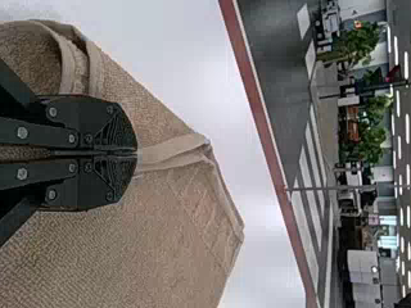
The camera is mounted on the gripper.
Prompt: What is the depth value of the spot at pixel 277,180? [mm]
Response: 3461 mm

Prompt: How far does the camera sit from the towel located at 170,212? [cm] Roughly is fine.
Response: 27 cm

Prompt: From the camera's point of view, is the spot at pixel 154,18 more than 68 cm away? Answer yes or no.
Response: No

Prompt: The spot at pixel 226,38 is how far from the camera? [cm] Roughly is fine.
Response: 45 cm

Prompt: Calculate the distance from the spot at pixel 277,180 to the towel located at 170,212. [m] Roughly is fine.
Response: 3.34 m

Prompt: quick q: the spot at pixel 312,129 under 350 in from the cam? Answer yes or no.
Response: Yes

